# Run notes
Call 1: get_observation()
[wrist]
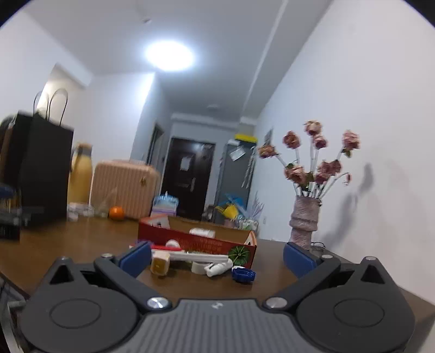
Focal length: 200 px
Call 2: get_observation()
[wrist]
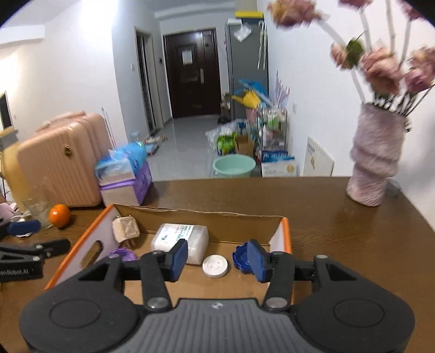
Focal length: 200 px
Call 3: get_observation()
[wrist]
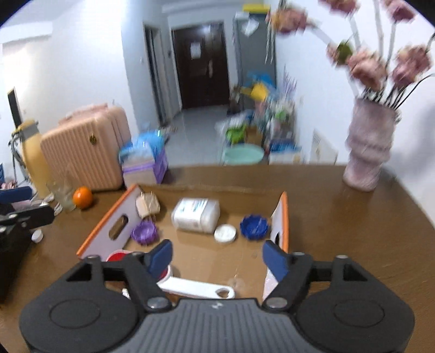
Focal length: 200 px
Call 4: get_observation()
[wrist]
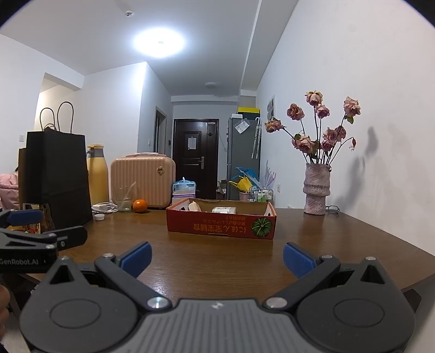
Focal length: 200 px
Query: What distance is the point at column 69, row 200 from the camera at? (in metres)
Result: About 0.52 m
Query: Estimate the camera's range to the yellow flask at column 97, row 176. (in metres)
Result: About 0.87 m
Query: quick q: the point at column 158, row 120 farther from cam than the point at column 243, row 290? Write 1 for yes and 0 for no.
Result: 1
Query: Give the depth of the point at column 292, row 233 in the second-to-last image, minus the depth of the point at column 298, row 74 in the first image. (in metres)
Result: -1.30 m
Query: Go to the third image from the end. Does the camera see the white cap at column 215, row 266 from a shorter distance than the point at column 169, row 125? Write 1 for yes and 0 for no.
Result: 1
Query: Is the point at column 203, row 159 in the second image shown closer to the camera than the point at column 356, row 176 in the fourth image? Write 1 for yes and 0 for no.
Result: 0
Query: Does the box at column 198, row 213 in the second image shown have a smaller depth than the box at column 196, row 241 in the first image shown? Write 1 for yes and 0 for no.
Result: 1
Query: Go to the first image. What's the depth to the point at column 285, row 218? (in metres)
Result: About 1.62 m
